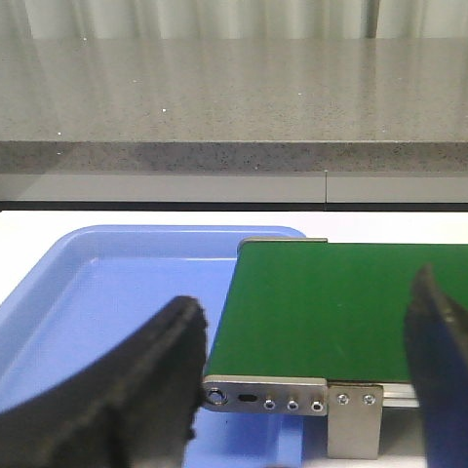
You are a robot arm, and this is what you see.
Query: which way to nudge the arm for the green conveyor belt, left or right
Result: Compared with the jaws, the green conveyor belt is off to the right.
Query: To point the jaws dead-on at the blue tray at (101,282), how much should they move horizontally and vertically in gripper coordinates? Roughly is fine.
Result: To center the blue tray at (101,282) on the tool axis, the gripper moves 197mm to the left and 158mm down.
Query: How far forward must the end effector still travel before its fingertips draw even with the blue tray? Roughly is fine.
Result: The axial distance from the jaws to the blue tray is 329mm.
